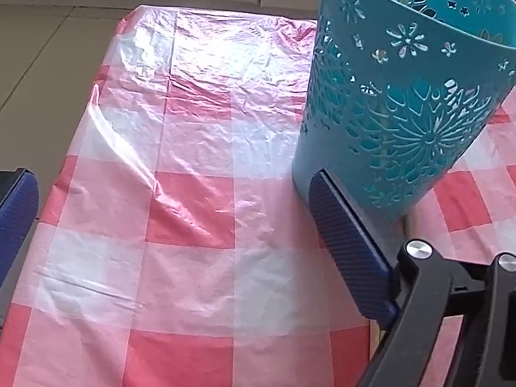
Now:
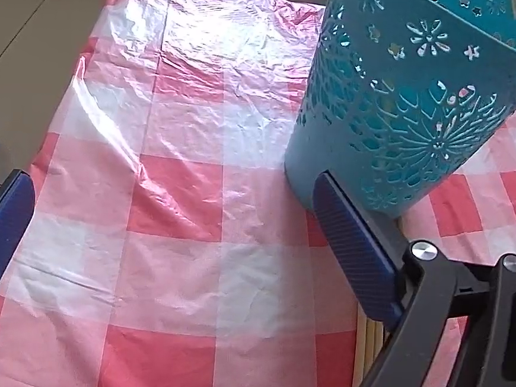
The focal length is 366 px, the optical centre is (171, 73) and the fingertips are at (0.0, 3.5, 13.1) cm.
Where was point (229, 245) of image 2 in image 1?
[243, 251]
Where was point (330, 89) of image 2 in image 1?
[325, 97]
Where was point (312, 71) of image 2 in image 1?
[310, 82]
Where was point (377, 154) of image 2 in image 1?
[375, 154]
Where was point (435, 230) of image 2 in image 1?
[442, 225]
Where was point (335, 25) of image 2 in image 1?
[326, 37]
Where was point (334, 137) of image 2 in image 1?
[333, 141]
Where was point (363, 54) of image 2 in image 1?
[351, 62]
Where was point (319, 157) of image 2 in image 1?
[321, 162]
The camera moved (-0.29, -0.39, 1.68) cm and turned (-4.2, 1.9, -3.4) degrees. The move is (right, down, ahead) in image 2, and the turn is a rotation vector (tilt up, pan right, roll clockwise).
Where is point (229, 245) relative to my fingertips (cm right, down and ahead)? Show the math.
In image 1: (243, 251)
Lens distortion: too large to triangulate
Depth by eye ≈ 19.0 cm
Right of the camera ≈ 3.3 cm
Down from the camera ≈ 9.8 cm
Offset = (right, down, depth) - fingertips = (3.3, 9.8, 19.0) - (0.0, 3.5, 13.1) = (3.3, 6.3, 5.9) cm
Would closing now pinch that exact spot? no
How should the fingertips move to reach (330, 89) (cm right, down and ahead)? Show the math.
In image 1: (325, 97)
Lens distortion: significant, but it mostly cancels in the depth
With the camera's turn undone = (325, 97) rotated by (4.2, -1.9, 3.4) degrees = (310, 79)
Disparity in x = 310 - 330 = -20 px
Pixels from centre = 310 - 171 = 139 px
Depth = (focal length × move right - pixels from centre × move ahead) / disparity = (366 × (-0.29) - 139 × 1.68) / (-20) = (-106.14 - 233.52) / (-20) = -339.66 / (-20) = 17.0 cm
Right of the camera ≈ 7.9 cm
Down from the camera ≈ 0.8 cm
Offset = (right, down, depth) - fingertips = (7.9, 0.8, 17.0) - (0.0, 3.5, 13.1) = (7.9, -2.7, 3.9) cm
Would closing now pinch that exact spot? no
